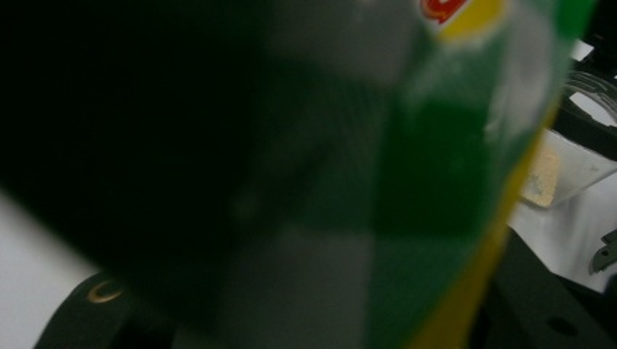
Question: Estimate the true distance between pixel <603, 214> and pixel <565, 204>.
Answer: about 3.4 centimeters

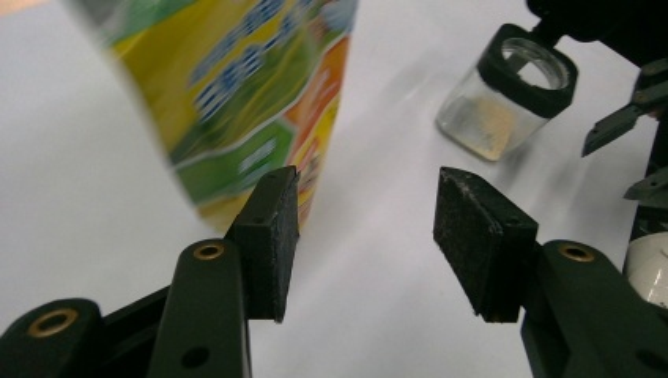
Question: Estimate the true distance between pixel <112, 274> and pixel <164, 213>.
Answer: about 4.5 centimeters

